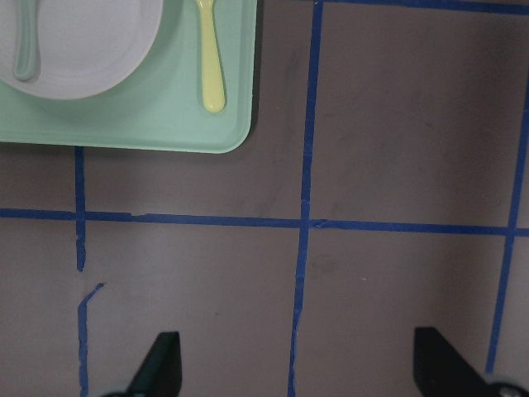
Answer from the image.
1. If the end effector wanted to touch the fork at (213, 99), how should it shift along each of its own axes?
The gripper should go 0.068 m left, 0.136 m up and 0.250 m forward.
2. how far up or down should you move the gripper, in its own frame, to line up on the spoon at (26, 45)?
Move the gripper 0.188 m up.
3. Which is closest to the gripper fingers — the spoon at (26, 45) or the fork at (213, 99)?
My pick is the fork.
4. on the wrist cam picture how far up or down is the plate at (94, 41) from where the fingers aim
Shift 0.193 m up to line up.
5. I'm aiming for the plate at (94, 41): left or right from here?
Left, I think.
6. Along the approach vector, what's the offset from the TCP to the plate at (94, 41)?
It's 0.245 m.
